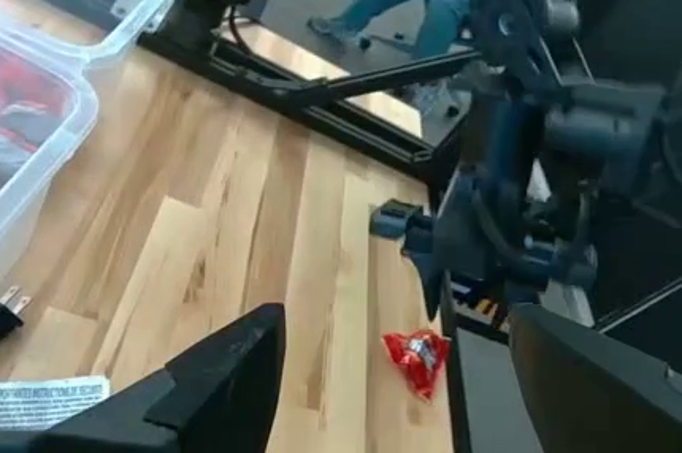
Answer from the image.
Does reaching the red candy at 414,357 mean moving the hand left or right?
right
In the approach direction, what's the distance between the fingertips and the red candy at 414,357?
33.5 cm
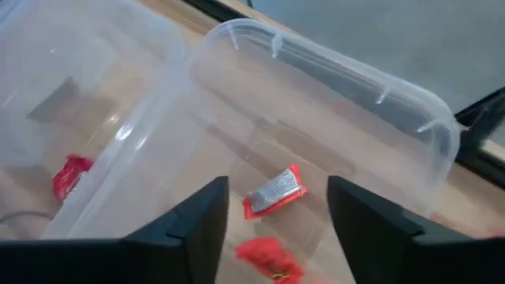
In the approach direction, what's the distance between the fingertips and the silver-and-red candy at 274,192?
17.1 cm
